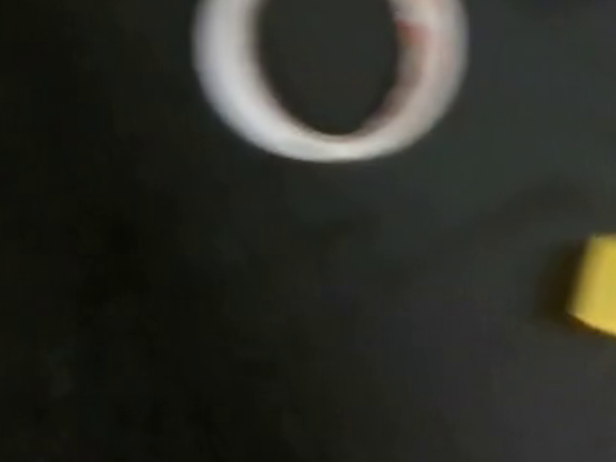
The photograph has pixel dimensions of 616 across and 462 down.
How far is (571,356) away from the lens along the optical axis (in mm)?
503

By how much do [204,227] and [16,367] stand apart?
0.083 metres

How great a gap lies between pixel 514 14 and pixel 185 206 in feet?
0.572

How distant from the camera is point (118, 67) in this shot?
1.379ft

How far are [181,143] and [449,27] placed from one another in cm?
13.1

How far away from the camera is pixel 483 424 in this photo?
0.483 m

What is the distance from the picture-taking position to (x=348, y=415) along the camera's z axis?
45.5 cm

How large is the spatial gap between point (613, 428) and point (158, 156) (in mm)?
239

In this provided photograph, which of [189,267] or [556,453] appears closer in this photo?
[189,267]

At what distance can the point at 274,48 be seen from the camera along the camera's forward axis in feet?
1.479

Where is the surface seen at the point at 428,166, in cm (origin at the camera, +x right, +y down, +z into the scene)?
(5.1, -2.7, 47.8)

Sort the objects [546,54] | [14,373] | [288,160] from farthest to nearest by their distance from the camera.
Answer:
[546,54], [288,160], [14,373]

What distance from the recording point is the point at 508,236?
0.493 meters

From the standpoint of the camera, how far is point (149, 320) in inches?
16.57

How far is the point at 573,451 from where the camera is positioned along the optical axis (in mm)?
502

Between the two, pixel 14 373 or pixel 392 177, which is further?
pixel 392 177

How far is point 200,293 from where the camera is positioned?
43.0cm

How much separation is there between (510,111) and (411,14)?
63 millimetres

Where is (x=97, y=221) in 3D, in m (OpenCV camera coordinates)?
(-0.075, -0.004, 0.415)

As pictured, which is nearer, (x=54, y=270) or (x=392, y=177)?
(x=54, y=270)

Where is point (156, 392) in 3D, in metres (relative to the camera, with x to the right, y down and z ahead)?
(-0.054, 0.058, 0.420)

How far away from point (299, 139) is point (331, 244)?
4.4cm

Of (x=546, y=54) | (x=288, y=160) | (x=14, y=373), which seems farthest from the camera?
(x=546, y=54)
